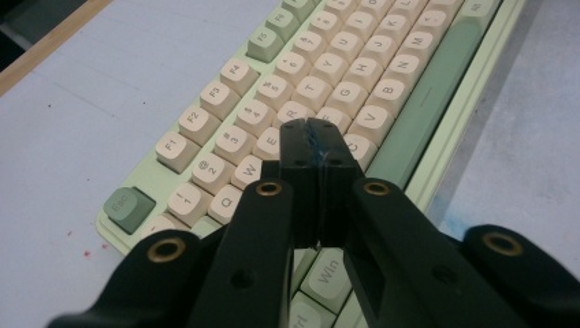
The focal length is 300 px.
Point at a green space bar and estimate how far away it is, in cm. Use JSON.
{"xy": [397, 157], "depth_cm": 13.4}
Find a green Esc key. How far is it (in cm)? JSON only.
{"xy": [127, 207], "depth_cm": 14.3}
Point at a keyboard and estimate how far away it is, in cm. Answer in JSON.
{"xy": [374, 64], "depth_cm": 15.9}
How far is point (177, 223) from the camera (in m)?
0.138
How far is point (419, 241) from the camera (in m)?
0.061
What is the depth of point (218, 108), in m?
0.164
